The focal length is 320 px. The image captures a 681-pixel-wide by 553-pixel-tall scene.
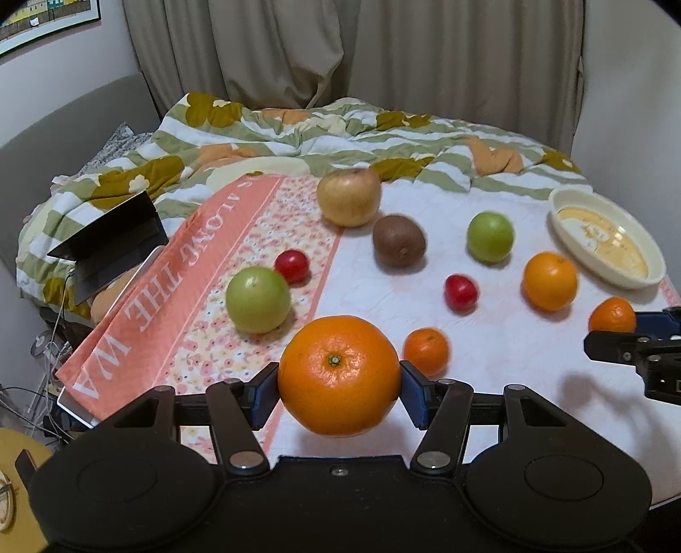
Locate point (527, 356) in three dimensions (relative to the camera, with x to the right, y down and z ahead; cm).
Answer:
(15.8, 5.0, 23.2)

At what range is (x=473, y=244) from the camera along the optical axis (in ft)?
0.988

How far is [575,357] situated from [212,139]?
113.9 cm

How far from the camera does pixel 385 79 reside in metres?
1.216

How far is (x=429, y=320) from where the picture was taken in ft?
0.867

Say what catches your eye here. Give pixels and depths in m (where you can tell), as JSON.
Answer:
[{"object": "white floral cloth", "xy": [490, 353], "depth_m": 0.237}, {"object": "dark tablet", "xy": [111, 238], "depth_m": 0.664}, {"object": "pink band", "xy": [170, 277]}, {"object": "rumpled striped blanket", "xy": [341, 132]}]

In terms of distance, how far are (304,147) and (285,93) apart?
55.4 centimetres

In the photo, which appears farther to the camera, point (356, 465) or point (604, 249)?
point (604, 249)

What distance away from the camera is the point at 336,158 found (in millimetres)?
869

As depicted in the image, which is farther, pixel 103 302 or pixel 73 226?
pixel 73 226

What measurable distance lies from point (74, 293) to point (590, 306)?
1010 millimetres

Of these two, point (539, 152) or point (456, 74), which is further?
point (456, 74)

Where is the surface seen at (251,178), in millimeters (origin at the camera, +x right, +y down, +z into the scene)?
(-134, -179, 443)

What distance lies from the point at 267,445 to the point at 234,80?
153.4cm

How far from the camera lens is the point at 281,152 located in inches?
36.35

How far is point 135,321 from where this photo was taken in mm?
242

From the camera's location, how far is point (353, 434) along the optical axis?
12.8 centimetres

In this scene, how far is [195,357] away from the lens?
0.806 feet
